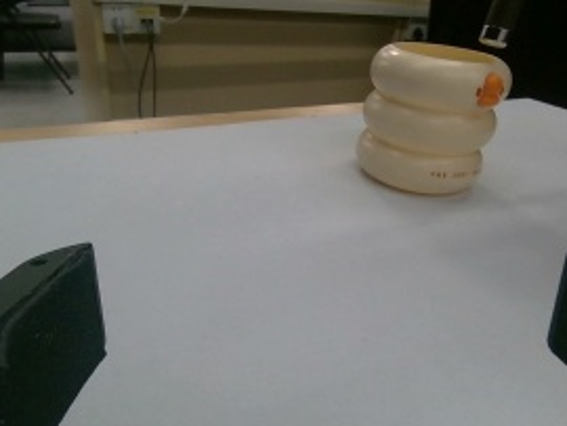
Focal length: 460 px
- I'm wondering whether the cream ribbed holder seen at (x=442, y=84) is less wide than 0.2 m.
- Yes.
